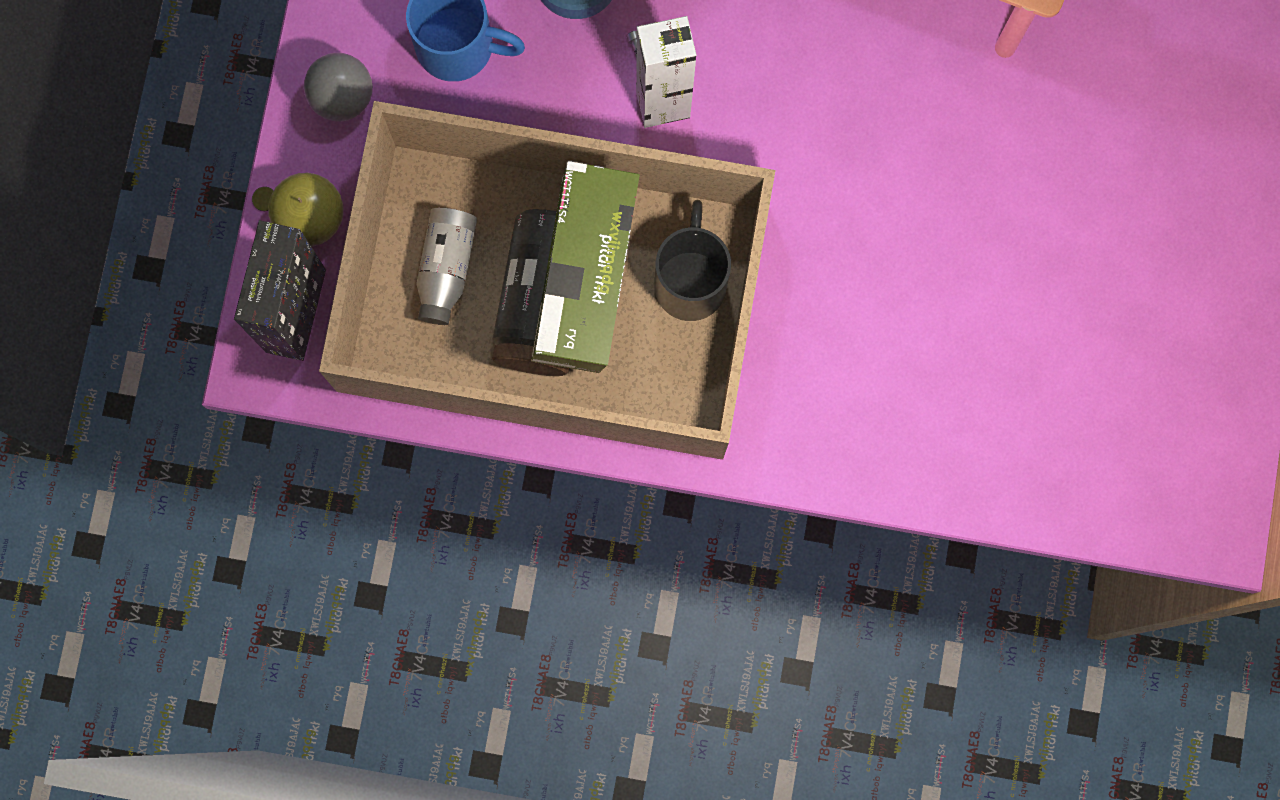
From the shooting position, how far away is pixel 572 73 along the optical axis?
212.0cm

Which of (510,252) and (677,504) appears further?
(677,504)

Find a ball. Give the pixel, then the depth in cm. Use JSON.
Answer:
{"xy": [338, 86], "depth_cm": 204.9}

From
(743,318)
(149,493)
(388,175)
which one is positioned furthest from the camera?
(149,493)

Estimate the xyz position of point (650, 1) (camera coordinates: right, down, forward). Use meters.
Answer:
(0.010, -0.398, 2.131)

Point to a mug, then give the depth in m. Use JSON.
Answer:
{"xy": [692, 271], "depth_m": 2.082}

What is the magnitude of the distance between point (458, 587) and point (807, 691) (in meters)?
0.48

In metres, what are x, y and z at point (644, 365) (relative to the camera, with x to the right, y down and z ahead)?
(0.004, -0.034, 2.071)

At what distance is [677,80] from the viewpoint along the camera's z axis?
1.98 metres

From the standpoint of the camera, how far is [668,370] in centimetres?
207.1

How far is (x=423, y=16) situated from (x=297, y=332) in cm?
34.7

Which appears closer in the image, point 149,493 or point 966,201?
point 966,201

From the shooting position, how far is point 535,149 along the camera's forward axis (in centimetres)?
202.3

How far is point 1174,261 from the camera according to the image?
2093 millimetres

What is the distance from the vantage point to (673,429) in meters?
1.94

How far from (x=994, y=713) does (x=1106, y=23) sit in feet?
3.38

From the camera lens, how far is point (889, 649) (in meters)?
2.81

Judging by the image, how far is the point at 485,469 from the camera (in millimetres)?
2843

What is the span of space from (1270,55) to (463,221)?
82.0cm
